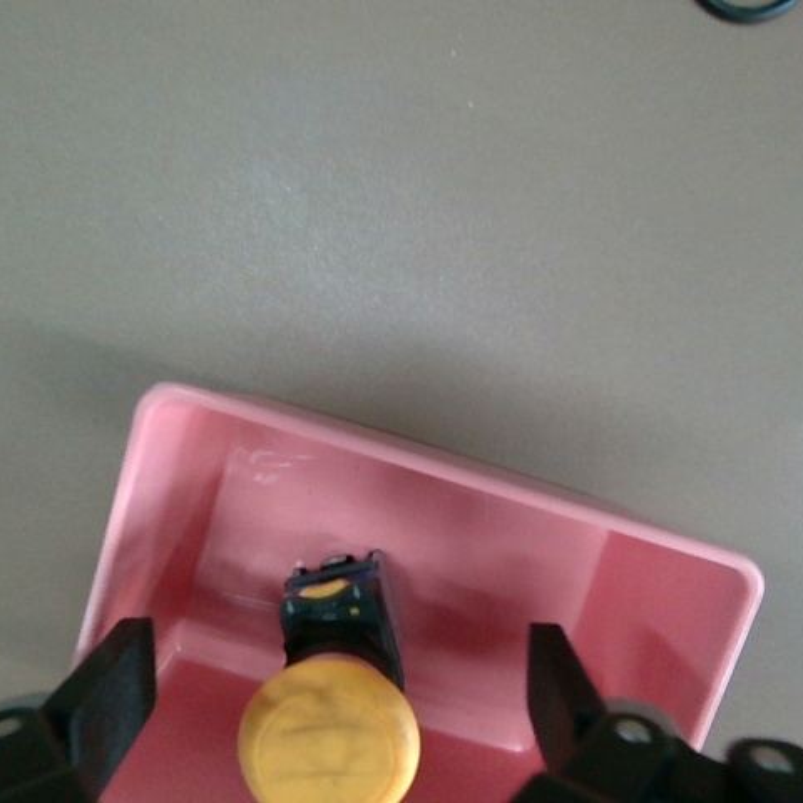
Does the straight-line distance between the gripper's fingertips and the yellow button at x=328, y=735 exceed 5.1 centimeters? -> no
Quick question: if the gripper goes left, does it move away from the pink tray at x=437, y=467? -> yes
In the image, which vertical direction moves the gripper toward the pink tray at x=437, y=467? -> up
